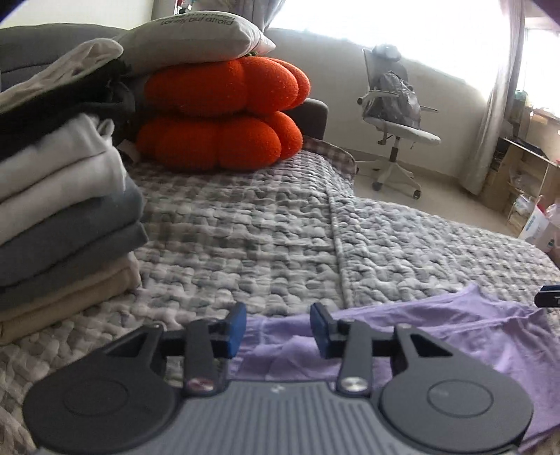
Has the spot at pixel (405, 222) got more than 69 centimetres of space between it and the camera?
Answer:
No
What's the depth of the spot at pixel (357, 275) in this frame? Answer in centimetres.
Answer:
Looks like 25.0 centimetres.
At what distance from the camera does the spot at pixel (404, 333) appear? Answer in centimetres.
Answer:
8.6 centimetres.
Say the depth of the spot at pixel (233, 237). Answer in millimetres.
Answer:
297 millimetres, roughly.
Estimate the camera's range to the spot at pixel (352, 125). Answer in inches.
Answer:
Close to 81.5 inches.
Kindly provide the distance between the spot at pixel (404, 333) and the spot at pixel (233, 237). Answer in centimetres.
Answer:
Close to 23.6 centimetres.
